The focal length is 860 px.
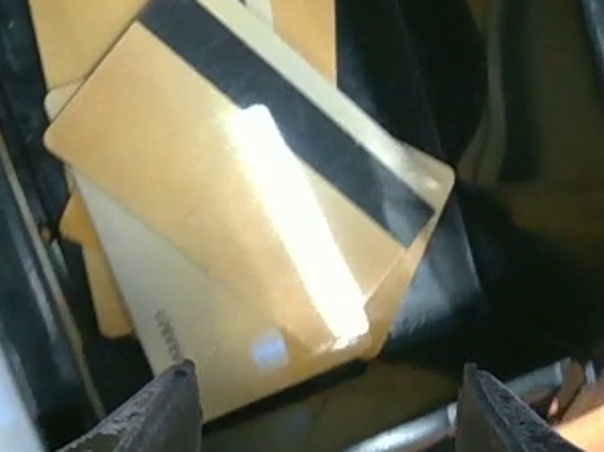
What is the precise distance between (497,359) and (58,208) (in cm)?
10.9

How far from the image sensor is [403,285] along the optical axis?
22.1 cm

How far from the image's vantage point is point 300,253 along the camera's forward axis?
21.3 cm

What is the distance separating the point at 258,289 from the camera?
0.21 m

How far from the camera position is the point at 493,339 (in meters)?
0.21

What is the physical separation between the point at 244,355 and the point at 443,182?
0.220 feet

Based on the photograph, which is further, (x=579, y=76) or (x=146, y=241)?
(x=146, y=241)

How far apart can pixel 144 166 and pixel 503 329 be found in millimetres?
97

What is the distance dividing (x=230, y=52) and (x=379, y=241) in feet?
0.19

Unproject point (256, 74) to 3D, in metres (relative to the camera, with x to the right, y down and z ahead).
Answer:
(-0.011, -0.036, 0.209)

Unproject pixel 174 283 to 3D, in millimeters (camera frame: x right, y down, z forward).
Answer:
(-30, 14, 207)

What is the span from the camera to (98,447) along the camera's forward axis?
0.341ft

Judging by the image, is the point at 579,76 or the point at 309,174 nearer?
the point at 579,76

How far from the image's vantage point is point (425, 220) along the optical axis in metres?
0.22

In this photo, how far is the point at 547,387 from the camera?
0.629 ft

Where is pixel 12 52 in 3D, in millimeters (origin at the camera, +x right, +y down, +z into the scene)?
(-64, -38, 195)

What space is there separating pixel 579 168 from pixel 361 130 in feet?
0.20

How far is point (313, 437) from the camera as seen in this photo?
0.20 meters

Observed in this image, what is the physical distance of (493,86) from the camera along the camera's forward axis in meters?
0.19

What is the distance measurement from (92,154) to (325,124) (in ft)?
0.18

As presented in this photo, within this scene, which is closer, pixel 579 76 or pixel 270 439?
pixel 579 76
